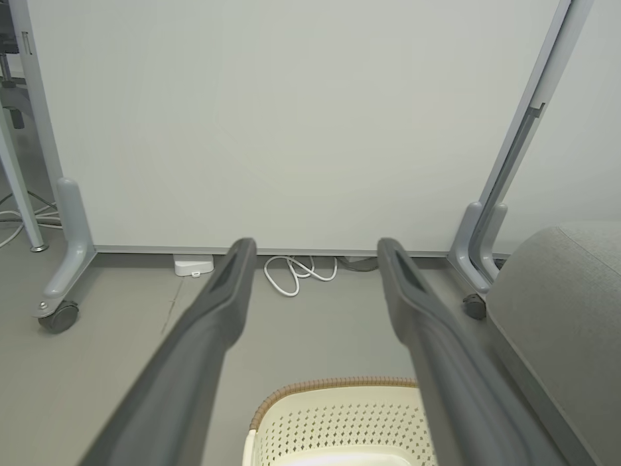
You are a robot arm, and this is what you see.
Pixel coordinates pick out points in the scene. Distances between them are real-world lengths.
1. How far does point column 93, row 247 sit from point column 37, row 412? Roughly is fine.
Straight line: 35 centimetres.
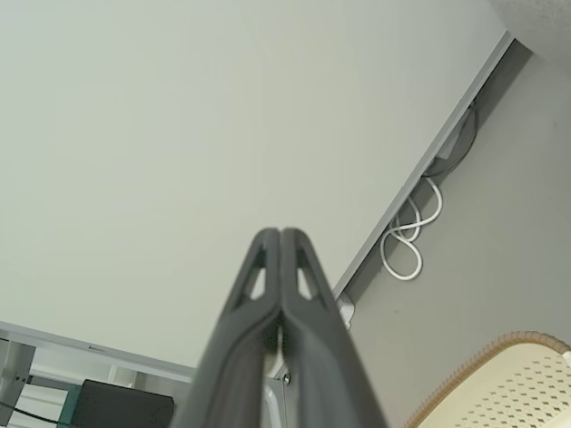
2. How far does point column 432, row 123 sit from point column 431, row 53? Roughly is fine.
Straight line: 12 centimetres.
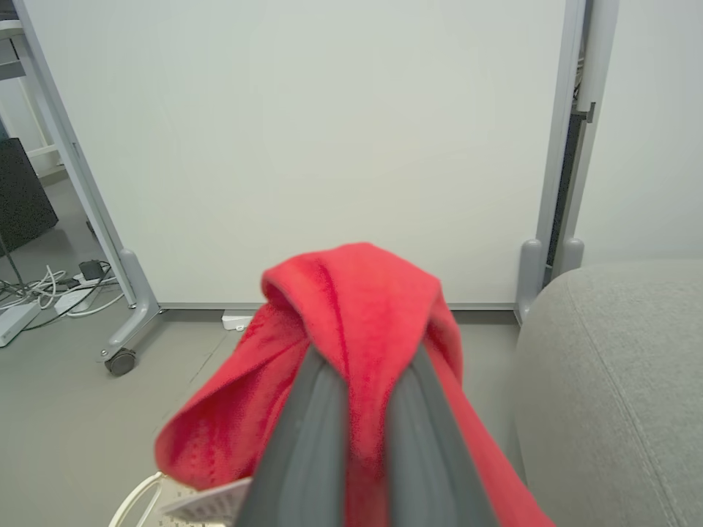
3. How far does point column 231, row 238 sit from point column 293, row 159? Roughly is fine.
Straight line: 25 centimetres.
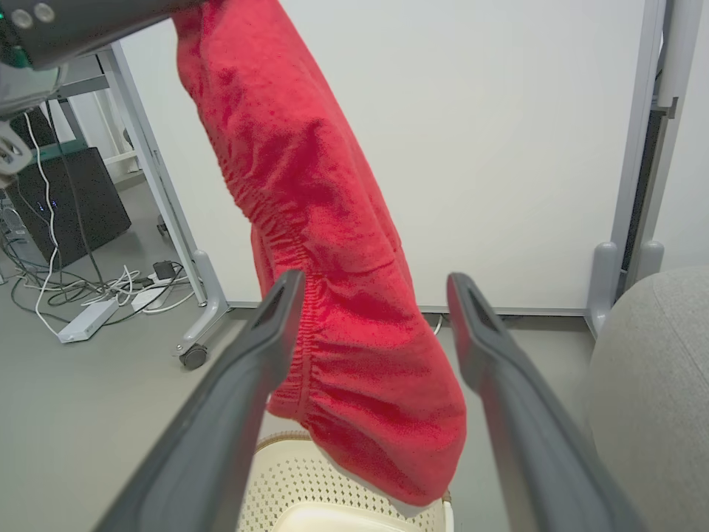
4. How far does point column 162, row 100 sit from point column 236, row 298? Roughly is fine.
Straight line: 51 centimetres.
